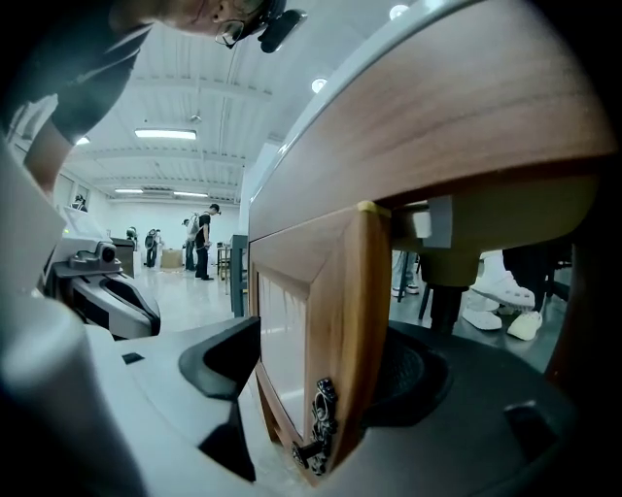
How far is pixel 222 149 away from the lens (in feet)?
8.544

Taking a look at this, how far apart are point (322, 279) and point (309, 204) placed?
4.3 cm

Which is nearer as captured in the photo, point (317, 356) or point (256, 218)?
point (317, 356)

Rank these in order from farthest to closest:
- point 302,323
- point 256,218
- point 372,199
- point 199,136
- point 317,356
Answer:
point 199,136 → point 256,218 → point 302,323 → point 317,356 → point 372,199

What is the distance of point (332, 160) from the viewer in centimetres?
7.7

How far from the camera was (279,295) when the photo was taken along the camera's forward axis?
0.121m

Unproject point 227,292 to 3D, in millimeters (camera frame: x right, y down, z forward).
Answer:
(-1228, 721, 1979)

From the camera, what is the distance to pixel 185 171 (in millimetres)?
3098

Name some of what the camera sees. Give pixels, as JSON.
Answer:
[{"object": "small metal handle", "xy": [317, 428]}]

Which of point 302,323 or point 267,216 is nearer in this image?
point 302,323

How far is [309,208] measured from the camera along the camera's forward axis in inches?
3.30

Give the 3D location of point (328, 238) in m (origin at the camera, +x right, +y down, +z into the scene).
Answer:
(0.008, -0.003, 0.065)

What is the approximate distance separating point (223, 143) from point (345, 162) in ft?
11.964

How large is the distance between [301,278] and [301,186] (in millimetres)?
60

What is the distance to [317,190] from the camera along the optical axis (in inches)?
3.05

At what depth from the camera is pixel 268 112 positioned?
1681mm

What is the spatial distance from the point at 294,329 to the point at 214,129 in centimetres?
341.2

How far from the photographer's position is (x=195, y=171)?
10.577ft
